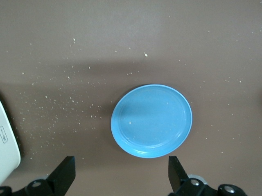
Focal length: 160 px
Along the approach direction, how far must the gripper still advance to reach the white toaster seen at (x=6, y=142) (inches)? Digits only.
6.8
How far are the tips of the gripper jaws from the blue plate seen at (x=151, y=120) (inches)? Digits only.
9.6
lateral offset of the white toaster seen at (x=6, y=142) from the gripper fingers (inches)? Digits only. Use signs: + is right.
-10.3
